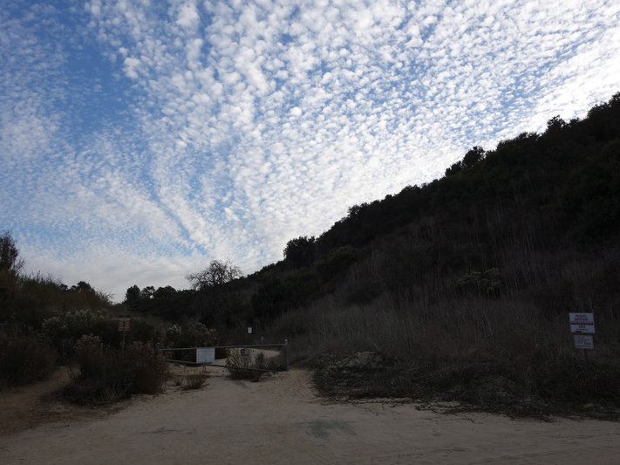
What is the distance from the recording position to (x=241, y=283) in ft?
164

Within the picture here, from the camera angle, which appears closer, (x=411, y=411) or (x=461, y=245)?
(x=411, y=411)

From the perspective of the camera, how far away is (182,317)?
138ft

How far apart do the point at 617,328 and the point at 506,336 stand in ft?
11.5

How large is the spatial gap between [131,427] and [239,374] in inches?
264

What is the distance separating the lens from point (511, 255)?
23.8 metres

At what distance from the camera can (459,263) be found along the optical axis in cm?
2693

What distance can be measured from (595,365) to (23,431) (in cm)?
1054

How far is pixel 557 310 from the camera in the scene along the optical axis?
1665 cm

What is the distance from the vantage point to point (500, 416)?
24.9 ft

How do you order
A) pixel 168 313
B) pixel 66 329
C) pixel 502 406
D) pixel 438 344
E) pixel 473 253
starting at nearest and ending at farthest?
pixel 502 406 < pixel 438 344 < pixel 66 329 < pixel 473 253 < pixel 168 313

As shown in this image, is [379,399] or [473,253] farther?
[473,253]

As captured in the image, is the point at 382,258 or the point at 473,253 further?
the point at 382,258

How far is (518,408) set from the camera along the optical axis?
7859mm

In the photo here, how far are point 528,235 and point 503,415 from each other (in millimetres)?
19720

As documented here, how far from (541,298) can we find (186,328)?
15978mm

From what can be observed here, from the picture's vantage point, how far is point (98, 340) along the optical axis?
37.6ft

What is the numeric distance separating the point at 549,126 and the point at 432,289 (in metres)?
22.4

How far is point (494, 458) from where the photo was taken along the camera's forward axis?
5.24 meters

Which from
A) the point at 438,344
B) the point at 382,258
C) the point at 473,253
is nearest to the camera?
the point at 438,344

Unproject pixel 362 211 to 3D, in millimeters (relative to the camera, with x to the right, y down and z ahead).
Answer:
(6207, -2481, 51849)

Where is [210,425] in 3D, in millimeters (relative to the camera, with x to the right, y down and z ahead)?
(-1649, 3194, 7150)

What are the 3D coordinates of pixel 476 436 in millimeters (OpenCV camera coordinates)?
(2381, 2922, 6268)
